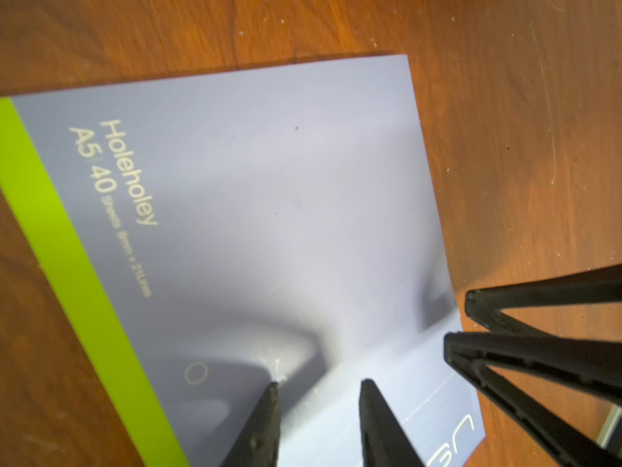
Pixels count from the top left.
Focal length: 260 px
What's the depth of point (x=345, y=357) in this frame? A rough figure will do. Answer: 0.11 metres.
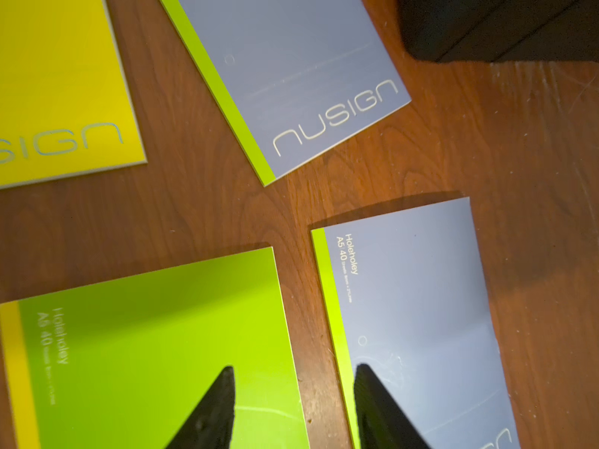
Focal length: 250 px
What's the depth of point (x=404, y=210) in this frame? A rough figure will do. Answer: 0.21 metres.
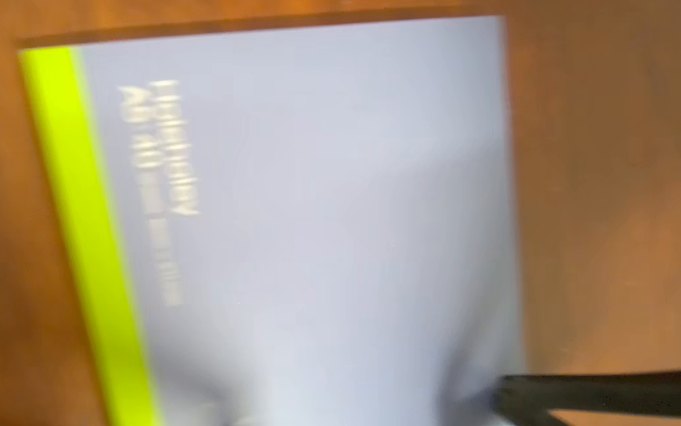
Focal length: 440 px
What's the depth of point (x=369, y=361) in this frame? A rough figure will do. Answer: 0.14 metres.
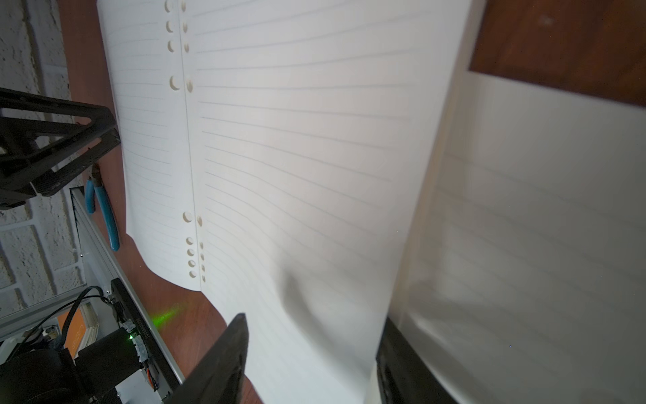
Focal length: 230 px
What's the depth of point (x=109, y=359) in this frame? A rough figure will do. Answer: 0.31 metres.
